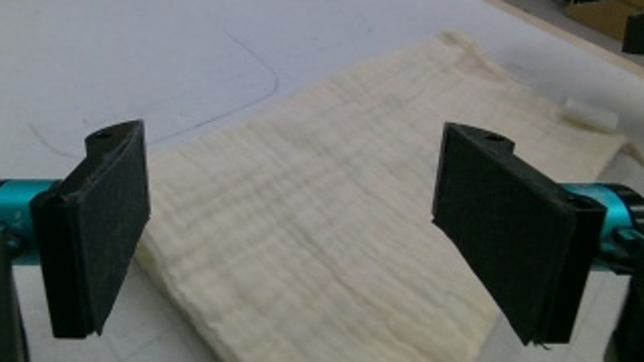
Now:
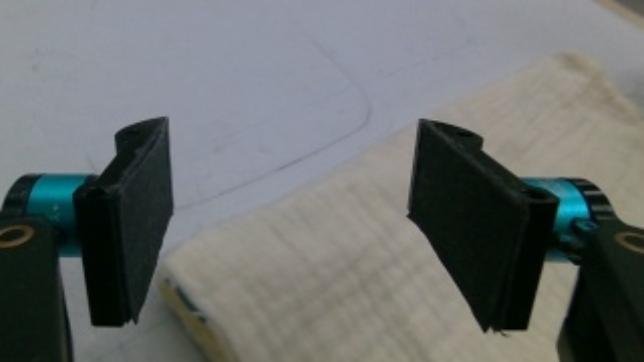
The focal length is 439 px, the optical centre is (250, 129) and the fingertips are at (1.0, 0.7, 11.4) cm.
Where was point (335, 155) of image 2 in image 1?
[245, 115]
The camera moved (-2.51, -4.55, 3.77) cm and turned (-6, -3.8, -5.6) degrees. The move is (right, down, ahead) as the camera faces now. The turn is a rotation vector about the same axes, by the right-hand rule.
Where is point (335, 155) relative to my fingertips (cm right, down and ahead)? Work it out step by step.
In image 1: (245, 115)
Lens distortion: small
Without the rotation = (245, 115) rotated by (6, 3.8, 5.6) degrees = (278, 70)
Parallax in y = 70 - 155 = -85 px
Pixels from centre = 70 - 129 = -59 px
Depth = (focal length * move down - pixels from centre * move ahead) / parallax = (439 * (-4.55) - (-59) * 3.77) / (-85) = (-1997.45 - (-222.43)) / (-85) = -1775.02 / (-85) = 20.9 cm
Right of the camera = (x - centre x) * depth / focal length = (335 - 250) * 20.9 / 439 = 4.0 cm
Down from the camera = (y - centre y) * depth / focal length = (155 - 129) * 20.9 / 439 = 1.2 cm
Offset = (right, down, depth) - fingertips = (4.0, 1.2, 20.9) - (1.0, 0.7, 11.4) = (3.0, 0.5, 9.5) cm
Between the fingers? no
